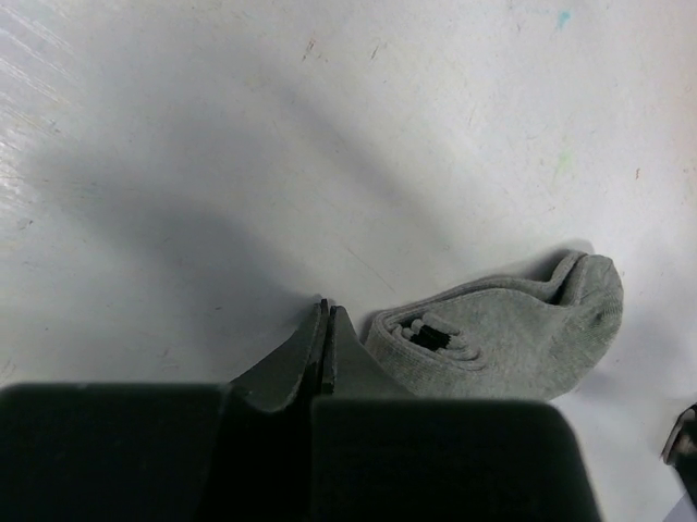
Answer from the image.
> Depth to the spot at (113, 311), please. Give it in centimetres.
The camera is separated from the spot at (113, 311) by 11.8 cm.
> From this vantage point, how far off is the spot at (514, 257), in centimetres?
The z-distance from the camera to the spot at (514, 257) is 19.4 cm.
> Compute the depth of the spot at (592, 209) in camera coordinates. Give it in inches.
Looking through the camera, the spot at (592, 209) is about 8.3 in away.
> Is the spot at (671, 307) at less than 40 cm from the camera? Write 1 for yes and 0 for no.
1
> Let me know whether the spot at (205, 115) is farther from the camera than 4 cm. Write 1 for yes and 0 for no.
1
